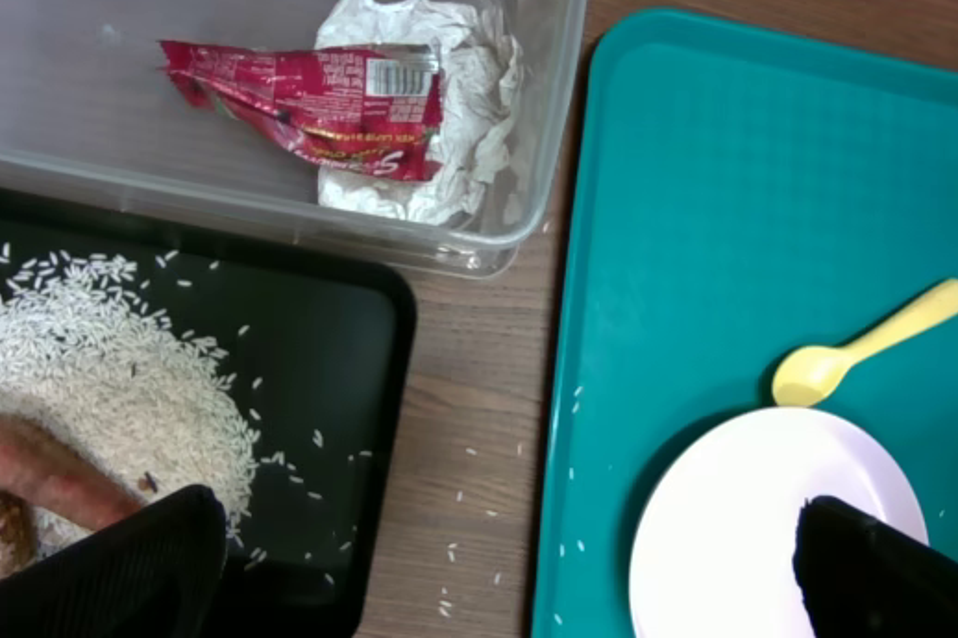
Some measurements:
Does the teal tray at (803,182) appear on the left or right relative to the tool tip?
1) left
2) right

2)

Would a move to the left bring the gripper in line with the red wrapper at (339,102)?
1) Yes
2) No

1)

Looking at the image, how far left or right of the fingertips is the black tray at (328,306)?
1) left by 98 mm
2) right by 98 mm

1)

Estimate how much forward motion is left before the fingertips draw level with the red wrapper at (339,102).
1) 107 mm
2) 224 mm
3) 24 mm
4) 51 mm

2)

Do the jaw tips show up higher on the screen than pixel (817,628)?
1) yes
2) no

1)

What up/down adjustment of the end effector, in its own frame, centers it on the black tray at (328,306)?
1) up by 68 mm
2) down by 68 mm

2)

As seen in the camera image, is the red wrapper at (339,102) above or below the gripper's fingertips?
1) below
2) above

2)

